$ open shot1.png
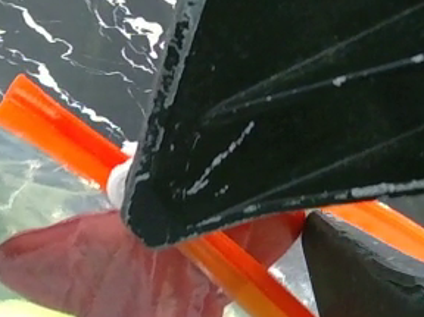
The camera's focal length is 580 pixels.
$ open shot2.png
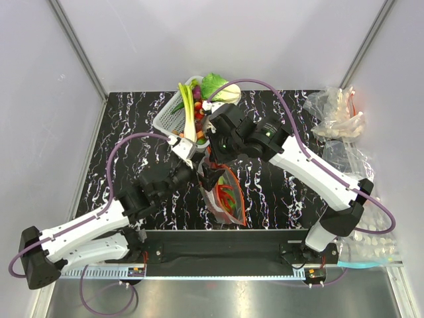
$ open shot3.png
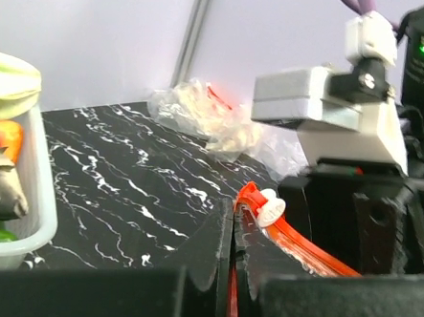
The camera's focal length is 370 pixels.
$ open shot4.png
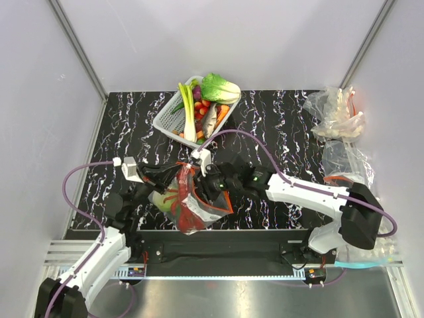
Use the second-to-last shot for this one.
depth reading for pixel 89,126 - 77cm
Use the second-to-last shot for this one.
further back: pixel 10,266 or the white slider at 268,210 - Pixel 10,266
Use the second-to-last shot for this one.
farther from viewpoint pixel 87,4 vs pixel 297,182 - Pixel 87,4
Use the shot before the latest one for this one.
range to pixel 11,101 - 50cm
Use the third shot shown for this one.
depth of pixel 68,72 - 77cm
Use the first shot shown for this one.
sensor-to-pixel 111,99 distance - 51cm
